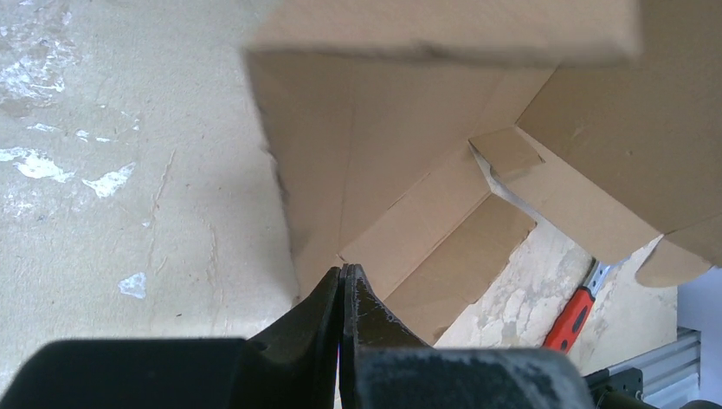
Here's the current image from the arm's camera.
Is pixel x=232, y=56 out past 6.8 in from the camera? yes
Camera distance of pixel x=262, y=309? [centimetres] roughly 29.0 cm
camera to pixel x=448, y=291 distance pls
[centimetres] roughly 35.2 cm
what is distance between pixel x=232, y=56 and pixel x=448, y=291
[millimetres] roughly 273 mm
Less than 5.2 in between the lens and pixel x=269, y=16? no
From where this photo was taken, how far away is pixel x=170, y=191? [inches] roughly 10.2 in
